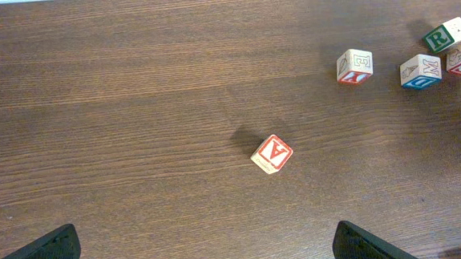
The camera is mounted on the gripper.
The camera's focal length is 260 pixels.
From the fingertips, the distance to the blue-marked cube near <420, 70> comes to 37.5 centimeters.
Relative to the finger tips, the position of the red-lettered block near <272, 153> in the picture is higher.
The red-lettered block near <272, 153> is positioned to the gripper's right.
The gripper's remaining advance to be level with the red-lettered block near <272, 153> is 17.7 centimeters.
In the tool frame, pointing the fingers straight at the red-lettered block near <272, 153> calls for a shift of 7.0 centimeters to the right and 5.9 centimeters down.
